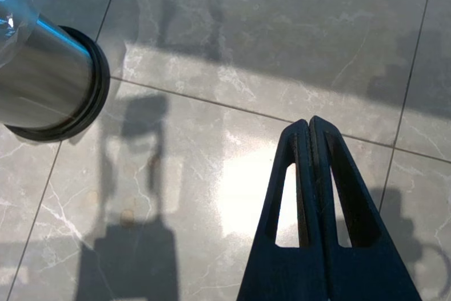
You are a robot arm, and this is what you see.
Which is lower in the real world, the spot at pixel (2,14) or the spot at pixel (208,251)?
It's the spot at pixel (208,251).

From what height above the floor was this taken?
It's 64.0 centimeters up.

